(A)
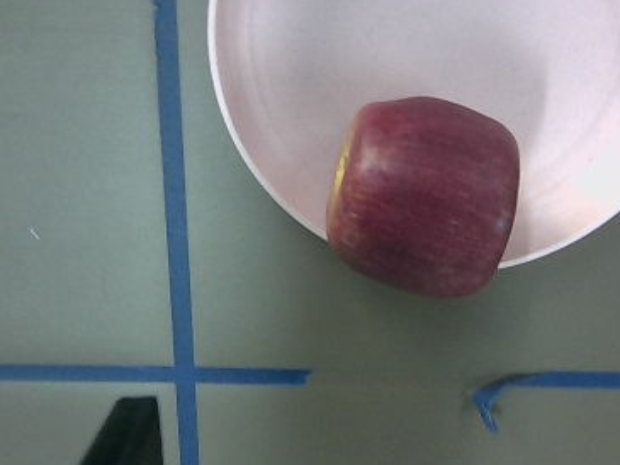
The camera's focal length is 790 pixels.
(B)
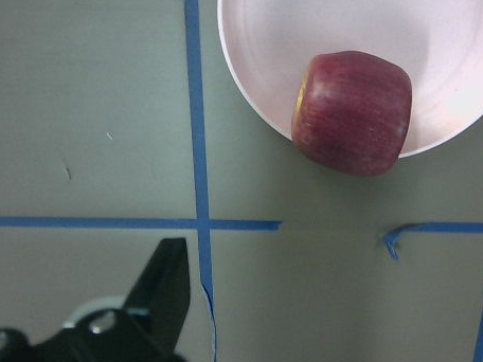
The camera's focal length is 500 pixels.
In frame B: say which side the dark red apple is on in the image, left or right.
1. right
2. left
1. right

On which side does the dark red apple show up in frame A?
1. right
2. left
1. right

